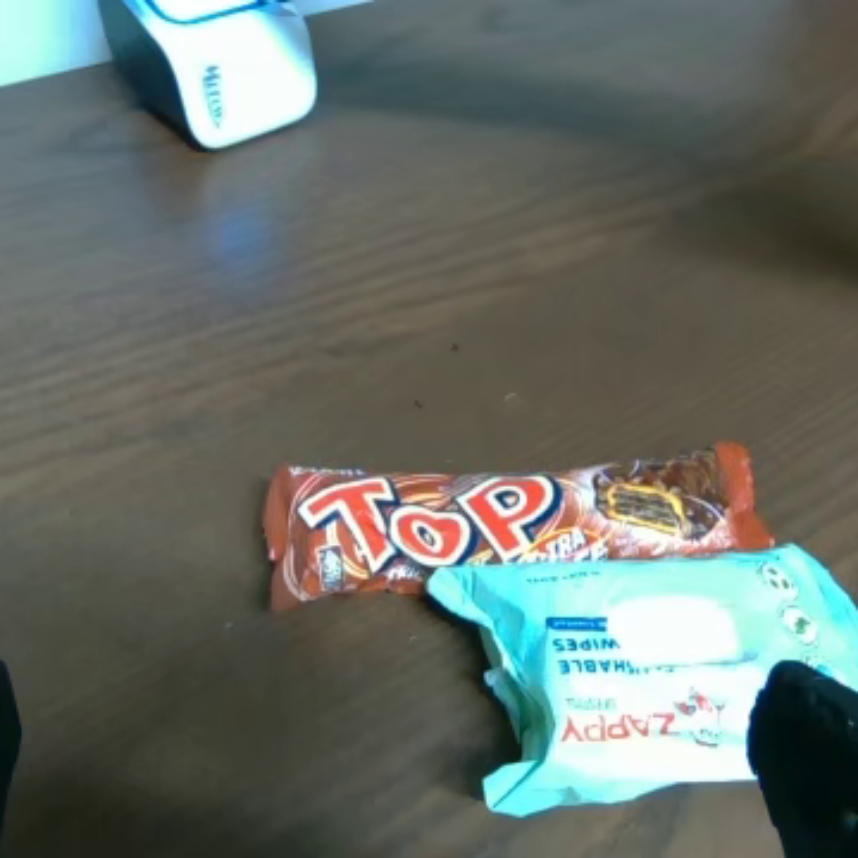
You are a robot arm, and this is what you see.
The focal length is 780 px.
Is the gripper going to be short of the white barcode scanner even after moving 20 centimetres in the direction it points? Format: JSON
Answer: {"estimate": true}
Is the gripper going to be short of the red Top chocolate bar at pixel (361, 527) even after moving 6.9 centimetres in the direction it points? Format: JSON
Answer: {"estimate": true}
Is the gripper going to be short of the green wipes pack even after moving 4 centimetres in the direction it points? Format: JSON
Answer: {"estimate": true}
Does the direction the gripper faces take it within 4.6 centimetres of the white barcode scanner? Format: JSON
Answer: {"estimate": false}
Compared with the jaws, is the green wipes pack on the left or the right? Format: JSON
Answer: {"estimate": "right"}
